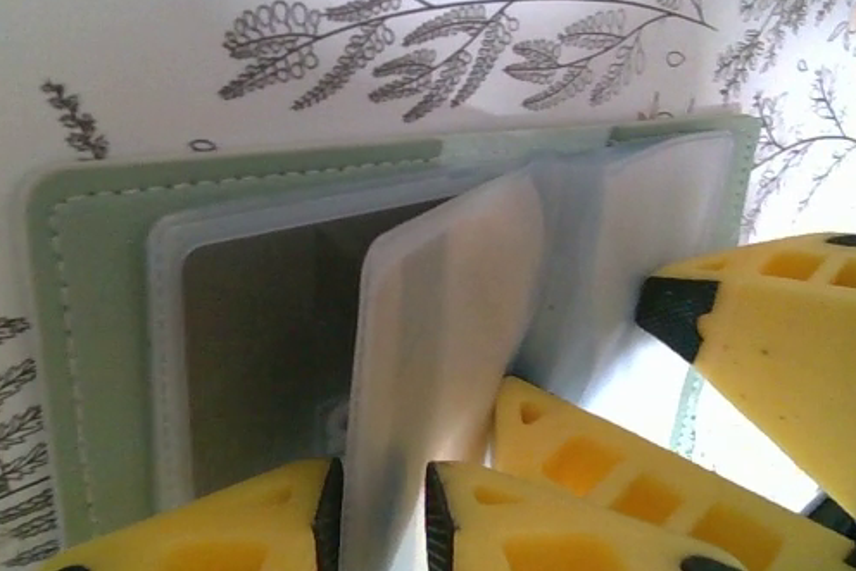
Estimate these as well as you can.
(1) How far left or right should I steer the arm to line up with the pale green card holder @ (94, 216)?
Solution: Left 3.4 cm.
